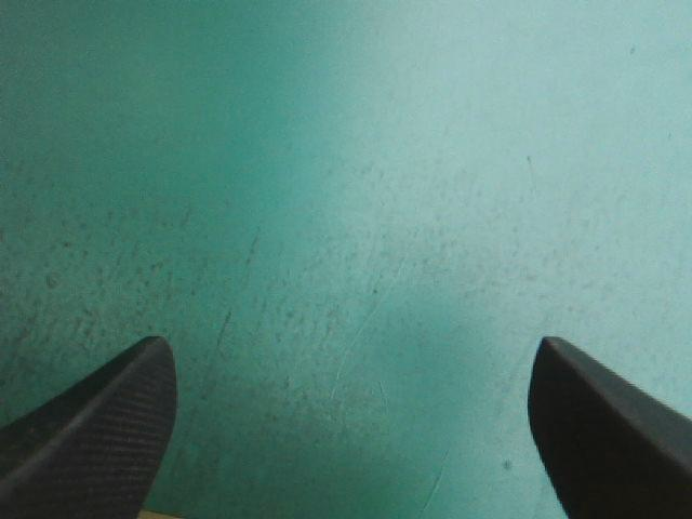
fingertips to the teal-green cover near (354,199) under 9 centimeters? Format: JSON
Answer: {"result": false}
